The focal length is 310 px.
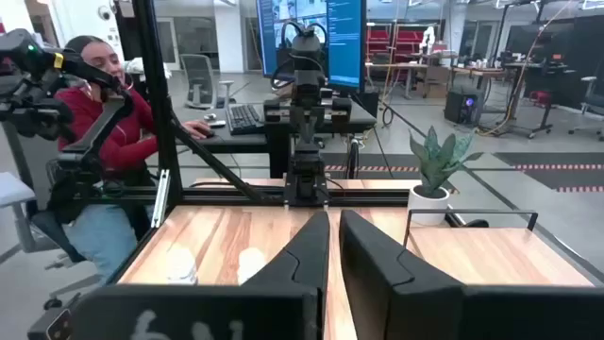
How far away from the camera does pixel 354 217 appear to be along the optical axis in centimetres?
9.8

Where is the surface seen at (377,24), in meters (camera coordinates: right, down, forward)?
(1.069, -2.233, 4.512)

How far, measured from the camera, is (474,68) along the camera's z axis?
15.043 ft

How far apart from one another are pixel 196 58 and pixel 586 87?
203.79 inches

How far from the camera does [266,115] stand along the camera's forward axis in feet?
2.100

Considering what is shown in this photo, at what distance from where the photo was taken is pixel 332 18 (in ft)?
3.880

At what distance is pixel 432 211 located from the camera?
759mm

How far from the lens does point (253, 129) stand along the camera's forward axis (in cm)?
148.3

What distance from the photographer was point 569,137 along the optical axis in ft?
14.743

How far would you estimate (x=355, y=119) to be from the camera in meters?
1.349

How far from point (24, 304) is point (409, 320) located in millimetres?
2020

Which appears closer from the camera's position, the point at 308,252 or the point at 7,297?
the point at 308,252

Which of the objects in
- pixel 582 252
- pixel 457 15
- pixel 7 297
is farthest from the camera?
pixel 457 15

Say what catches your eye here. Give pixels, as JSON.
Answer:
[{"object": "person", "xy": [134, 149]}]

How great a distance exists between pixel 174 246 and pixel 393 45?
469.0 centimetres

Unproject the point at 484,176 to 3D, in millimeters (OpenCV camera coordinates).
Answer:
(1920, 12, 3252)

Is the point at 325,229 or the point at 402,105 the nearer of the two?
the point at 325,229

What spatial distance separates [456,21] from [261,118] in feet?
14.754
